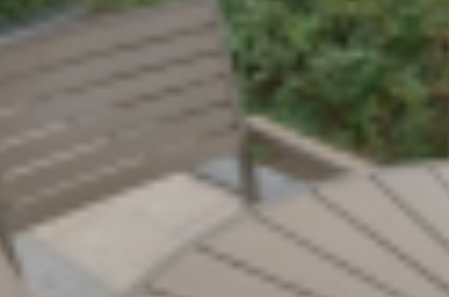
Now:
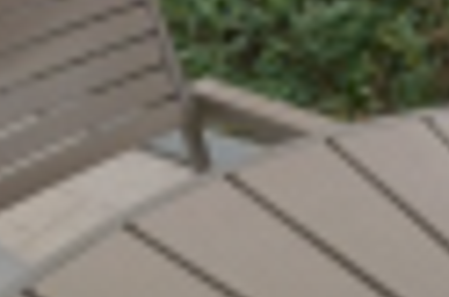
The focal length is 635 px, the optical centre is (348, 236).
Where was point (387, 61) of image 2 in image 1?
[392, 107]
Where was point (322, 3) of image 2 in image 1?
[337, 48]
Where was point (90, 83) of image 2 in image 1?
[172, 112]
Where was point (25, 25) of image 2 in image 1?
[126, 60]
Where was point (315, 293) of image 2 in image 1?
[369, 261]
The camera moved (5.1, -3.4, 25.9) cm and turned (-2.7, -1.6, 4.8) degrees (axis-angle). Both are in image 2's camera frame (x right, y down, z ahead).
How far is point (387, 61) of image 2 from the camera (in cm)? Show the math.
Match in image 1: (392, 107)
Lens distortion: too large to triangulate
Depth ≈ 185.9 cm
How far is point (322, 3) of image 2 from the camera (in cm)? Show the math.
Match in image 1: (337, 48)
Lens distortion: too large to triangulate
Depth ≈ 203.1 cm
